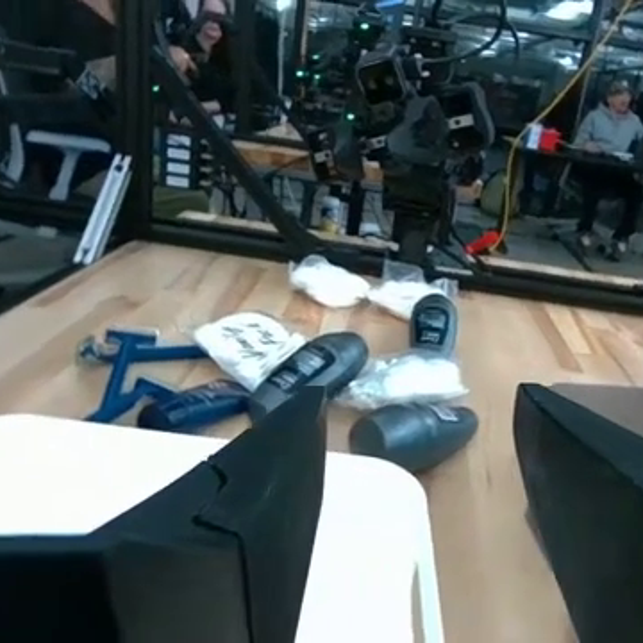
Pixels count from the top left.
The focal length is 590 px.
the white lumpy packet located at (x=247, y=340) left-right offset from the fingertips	12 centimeters left.
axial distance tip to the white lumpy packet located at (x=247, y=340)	34 centimeters.
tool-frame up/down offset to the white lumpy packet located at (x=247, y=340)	13 centimeters down.
